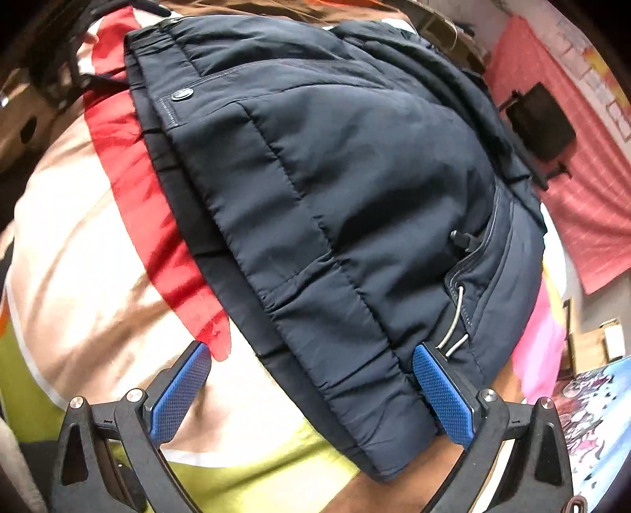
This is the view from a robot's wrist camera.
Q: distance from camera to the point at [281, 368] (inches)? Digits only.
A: 4.1
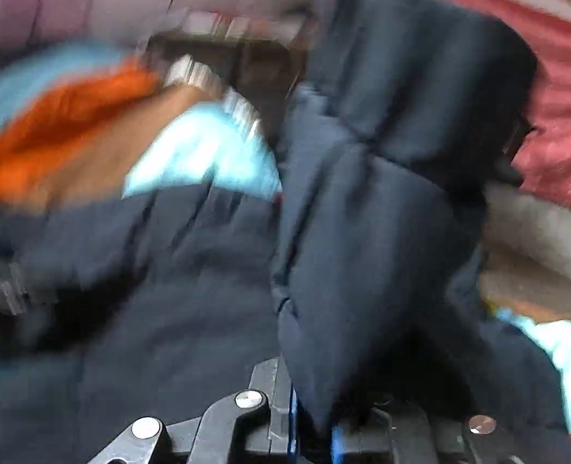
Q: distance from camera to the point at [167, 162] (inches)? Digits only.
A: 17.3
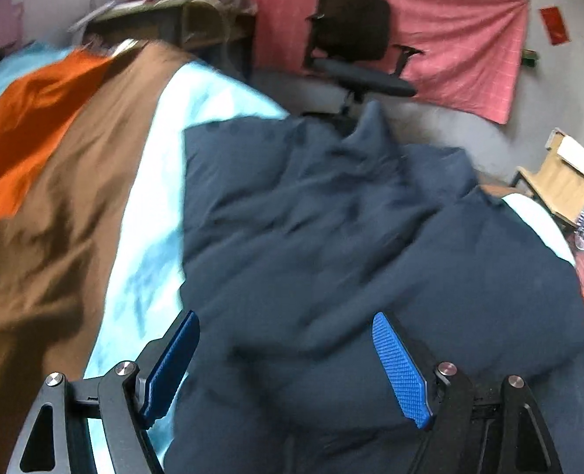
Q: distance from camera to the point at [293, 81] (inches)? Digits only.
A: 58.2
